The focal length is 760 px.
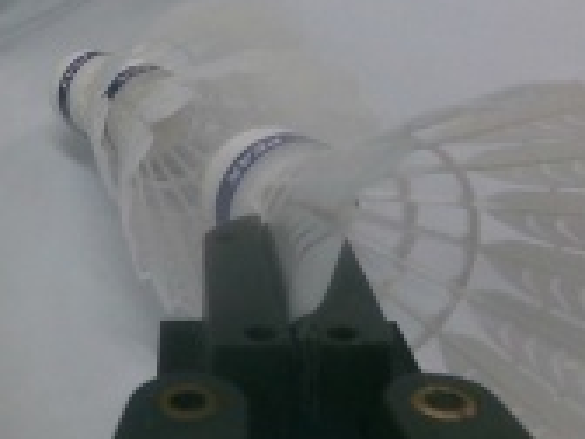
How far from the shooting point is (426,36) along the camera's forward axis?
10.18 inches

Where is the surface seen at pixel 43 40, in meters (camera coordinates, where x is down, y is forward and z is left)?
(-0.068, 0.279, 0.095)

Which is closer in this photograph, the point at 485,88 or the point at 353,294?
the point at 353,294

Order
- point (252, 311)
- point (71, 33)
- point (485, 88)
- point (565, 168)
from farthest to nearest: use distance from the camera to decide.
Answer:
point (71, 33)
point (485, 88)
point (565, 168)
point (252, 311)

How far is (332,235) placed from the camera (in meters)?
0.112

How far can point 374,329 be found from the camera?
84mm

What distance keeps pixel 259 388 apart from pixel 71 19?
24.3 centimetres

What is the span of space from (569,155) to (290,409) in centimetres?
8.5

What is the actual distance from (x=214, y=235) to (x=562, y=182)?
0.066 m

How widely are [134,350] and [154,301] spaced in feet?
0.049

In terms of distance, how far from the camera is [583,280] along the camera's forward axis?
0.140 m

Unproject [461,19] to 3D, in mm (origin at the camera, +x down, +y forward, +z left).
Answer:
(-67, 265, -56)

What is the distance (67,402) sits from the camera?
0.164m

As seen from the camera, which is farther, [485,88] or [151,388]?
[485,88]

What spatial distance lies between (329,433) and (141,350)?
0.101m

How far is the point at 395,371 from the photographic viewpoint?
0.271ft

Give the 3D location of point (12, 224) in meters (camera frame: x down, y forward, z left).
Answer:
(0.001, 0.207, 0.080)

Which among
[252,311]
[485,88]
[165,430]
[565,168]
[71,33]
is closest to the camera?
[165,430]

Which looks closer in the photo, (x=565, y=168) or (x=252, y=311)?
(x=252, y=311)

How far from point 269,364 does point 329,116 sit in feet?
0.318

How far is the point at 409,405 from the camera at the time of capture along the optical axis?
73 mm

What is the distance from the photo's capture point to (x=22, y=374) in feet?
0.559

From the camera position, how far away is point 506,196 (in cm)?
14.7
